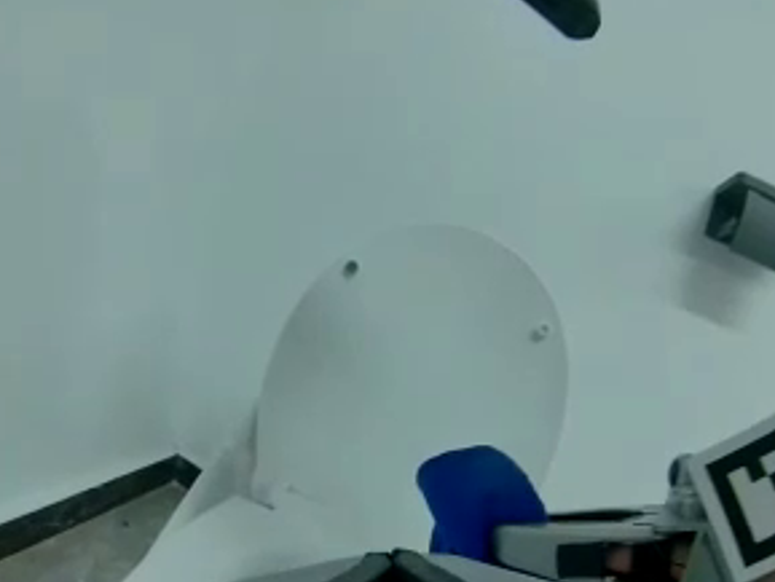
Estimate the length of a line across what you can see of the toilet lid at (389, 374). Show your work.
Physical span ≈ 36.6 cm
Edge pixels: (282, 331), (555, 442)
Apparent span = √((555 - 282)² + (442 - 331)²) = 295 px
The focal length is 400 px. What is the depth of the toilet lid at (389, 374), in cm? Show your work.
Depth = focal length · physical span / apparent span = 400 · 36.6 / 295 = 49.6 cm
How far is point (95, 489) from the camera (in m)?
0.829
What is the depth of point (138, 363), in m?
0.882
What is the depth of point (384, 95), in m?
0.771
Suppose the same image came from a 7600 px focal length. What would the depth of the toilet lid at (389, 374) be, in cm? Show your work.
Depth = focal length · physical span / apparent span = 7600 · 36.6 / 295 = 942.9 cm
